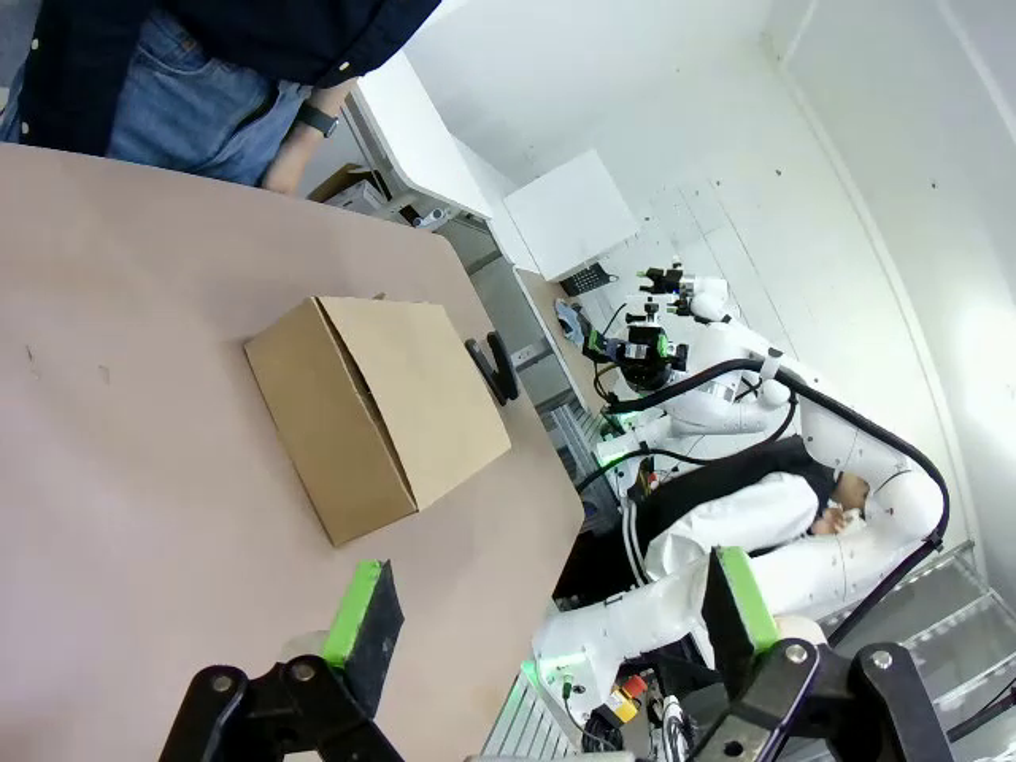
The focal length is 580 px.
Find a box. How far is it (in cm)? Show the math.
Pixel: (383, 408)
Edges: (327, 297), (429, 506)
Size in pixels = √((429 - 327)² + (506 - 297)²) = 233 px
Actual size ≈ 18.4 cm
Depth = focal length × actual size / size in pixels = 580 × 18.4 / 233 = 45.8 cm
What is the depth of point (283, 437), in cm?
43.7
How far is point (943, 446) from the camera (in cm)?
298.3
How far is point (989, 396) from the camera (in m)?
2.256
